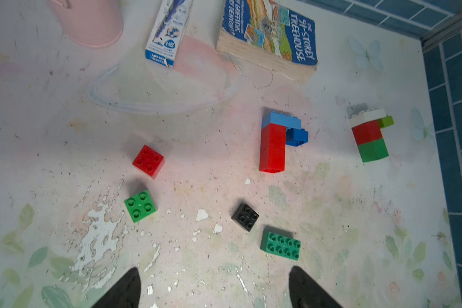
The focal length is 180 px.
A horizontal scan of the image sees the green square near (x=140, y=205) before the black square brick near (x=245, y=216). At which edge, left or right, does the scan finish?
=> right
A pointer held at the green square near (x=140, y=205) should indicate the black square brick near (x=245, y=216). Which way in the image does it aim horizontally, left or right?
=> right
